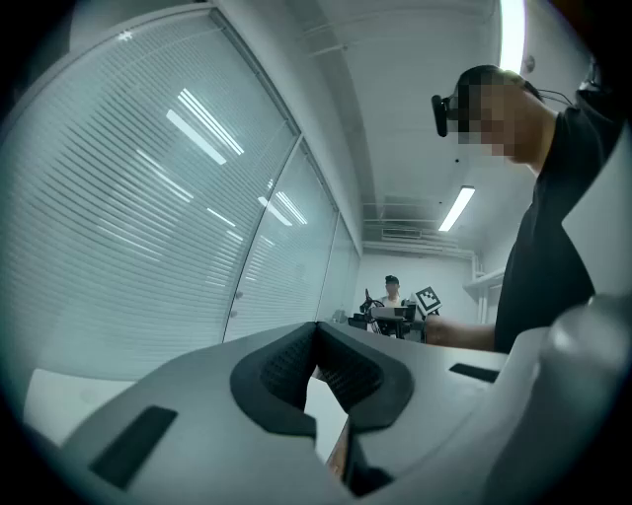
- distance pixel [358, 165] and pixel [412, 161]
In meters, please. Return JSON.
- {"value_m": 1.04}
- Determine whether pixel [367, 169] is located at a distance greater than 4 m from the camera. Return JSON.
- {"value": false}
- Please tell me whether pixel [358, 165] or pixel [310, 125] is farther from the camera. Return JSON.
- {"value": "pixel [358, 165]"}
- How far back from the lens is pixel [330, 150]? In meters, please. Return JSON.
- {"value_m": 1.69}
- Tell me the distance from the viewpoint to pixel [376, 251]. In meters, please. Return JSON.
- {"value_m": 4.34}
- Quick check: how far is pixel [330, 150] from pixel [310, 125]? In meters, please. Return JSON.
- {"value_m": 0.50}
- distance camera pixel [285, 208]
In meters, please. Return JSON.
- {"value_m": 1.12}
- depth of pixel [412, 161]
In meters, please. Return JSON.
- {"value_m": 2.29}
